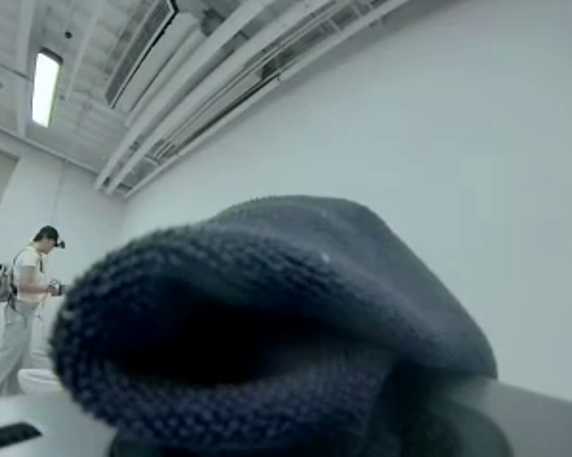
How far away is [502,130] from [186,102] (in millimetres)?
1838

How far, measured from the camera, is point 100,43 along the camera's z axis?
69.16 inches

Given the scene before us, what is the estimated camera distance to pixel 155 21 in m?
1.381

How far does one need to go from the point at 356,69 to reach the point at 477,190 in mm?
840

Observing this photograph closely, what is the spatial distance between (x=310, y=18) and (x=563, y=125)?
120.8 cm

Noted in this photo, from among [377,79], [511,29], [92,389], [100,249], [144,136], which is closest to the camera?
[92,389]

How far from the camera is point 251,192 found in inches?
59.08

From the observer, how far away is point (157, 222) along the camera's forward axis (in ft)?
8.074

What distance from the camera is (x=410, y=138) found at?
2.948 ft

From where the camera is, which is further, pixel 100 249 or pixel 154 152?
pixel 100 249

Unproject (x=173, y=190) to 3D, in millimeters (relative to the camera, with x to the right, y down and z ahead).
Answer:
(-972, -320, 2416)

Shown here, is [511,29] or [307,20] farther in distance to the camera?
[307,20]

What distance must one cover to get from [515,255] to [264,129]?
139.2 cm

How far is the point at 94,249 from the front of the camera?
10.940ft

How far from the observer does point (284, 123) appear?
1.485 m

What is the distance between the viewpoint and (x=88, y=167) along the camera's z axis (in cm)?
329.2

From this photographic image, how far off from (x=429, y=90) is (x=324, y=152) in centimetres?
48.8

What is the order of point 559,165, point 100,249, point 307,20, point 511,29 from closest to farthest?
point 559,165, point 511,29, point 307,20, point 100,249

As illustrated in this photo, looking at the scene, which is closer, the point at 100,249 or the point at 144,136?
the point at 144,136

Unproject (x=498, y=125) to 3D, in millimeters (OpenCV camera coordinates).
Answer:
(614, -299, 681)

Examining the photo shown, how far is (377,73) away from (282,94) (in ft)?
2.150

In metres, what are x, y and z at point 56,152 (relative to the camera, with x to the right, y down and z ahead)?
(-2.876, -0.905, 3.083)

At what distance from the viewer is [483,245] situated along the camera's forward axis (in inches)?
25.15
